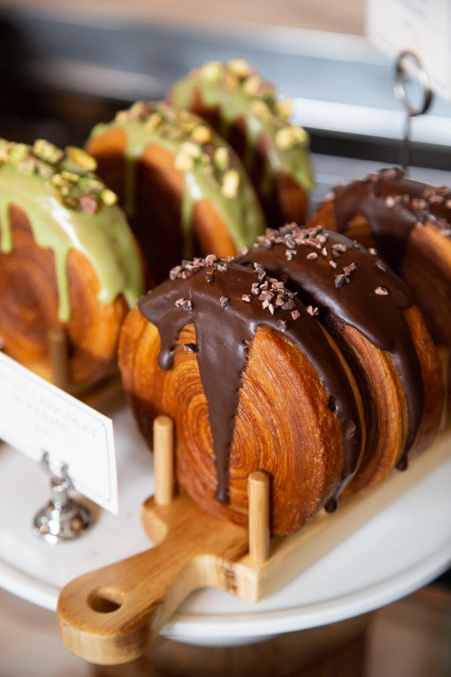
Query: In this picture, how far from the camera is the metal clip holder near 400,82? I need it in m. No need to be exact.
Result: 0.65
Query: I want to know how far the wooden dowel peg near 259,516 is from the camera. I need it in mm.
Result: 501
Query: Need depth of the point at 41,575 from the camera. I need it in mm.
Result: 520
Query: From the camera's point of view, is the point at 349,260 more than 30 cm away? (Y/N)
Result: Y
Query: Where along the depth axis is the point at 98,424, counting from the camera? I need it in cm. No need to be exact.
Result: 50
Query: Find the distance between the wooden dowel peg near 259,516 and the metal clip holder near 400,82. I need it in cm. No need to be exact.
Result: 27
